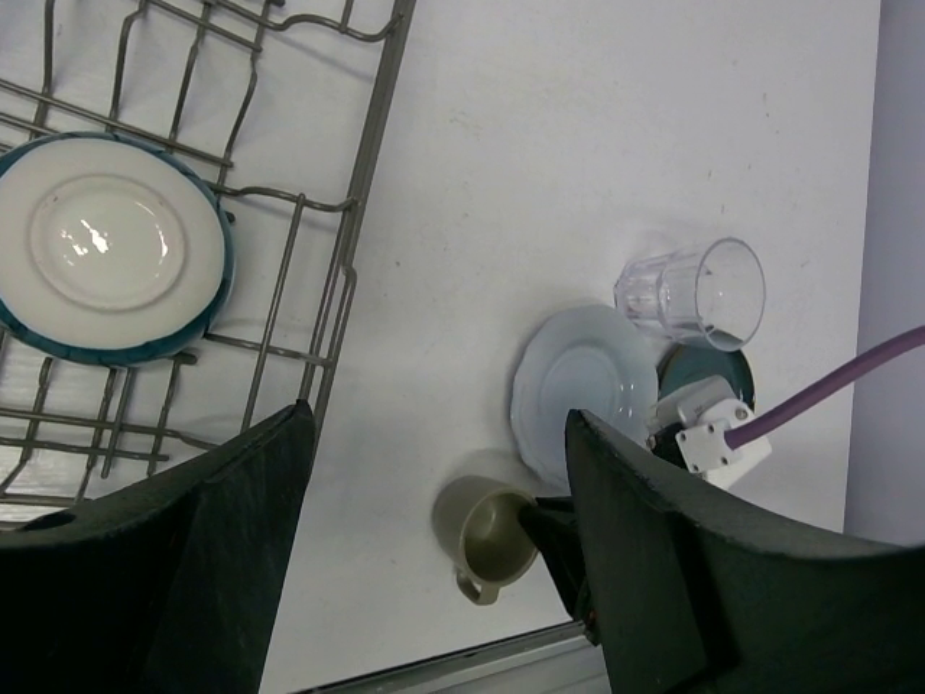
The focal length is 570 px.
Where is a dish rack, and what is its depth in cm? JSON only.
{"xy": [262, 22], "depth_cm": 32.6}
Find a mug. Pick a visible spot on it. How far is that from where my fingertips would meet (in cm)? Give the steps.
Where the fingertips would meet: pixel (437, 418), depth ≈ 14.9 cm
Mug: pixel (480, 534), depth ≈ 41.0 cm
Forward = object depth − fingertip depth = 41.0 − 14.9 = 26.1 cm
Right of the fingertips ≈ 2.1 cm
Down from the fingertips ≈ 11.5 cm
Total distance = √(forward² + right² + down²) = √(26.1² + 2.1² + 11.5²) = 28.6 cm
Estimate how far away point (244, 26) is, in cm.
32.5
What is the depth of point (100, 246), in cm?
23.5
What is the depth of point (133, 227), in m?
0.242
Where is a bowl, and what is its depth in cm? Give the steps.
Position in the image: (117, 249)
Opposite edges: (117, 135), (117, 366)
Span in the image = 366 − 135 = 231 px
True span ≈ 10.5 cm
Distance from the camera = focal length × true span / span in the image = 570 × 10.5 / 231 = 25.9 cm
